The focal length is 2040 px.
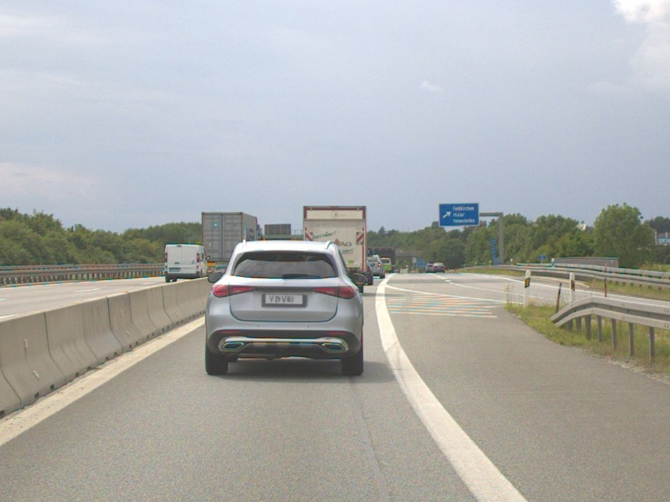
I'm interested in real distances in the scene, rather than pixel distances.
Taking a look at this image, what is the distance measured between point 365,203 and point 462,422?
52845mm

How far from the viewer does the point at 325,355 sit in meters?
23.0

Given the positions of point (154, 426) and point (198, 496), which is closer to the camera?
point (198, 496)

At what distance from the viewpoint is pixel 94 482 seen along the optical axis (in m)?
13.1

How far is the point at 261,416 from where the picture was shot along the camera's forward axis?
18.2m

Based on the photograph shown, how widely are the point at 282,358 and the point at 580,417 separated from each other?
220 inches

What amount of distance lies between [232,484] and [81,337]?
1158 cm

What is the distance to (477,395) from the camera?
20814 millimetres

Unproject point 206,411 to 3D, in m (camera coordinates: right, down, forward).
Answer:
(-1.19, 1.48, 18.93)

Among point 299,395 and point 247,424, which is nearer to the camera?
point 247,424

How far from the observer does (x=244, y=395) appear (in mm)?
20658

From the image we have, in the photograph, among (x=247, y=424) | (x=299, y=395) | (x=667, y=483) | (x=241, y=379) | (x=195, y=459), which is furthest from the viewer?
(x=241, y=379)

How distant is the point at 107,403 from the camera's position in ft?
63.8

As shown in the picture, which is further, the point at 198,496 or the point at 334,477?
the point at 334,477

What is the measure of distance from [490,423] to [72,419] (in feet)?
12.0

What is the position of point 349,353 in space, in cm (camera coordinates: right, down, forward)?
(16, 114, 2295)

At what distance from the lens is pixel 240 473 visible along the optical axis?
13568 millimetres

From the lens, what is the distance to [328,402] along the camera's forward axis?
1989 centimetres

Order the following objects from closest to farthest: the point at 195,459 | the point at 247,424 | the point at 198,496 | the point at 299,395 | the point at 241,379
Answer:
the point at 198,496
the point at 195,459
the point at 247,424
the point at 299,395
the point at 241,379

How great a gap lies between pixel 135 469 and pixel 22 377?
5.74m

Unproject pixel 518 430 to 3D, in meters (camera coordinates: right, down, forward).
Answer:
(1.54, 1.49, 17.09)

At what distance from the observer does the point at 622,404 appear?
2000cm

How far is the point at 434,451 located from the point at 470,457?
46cm
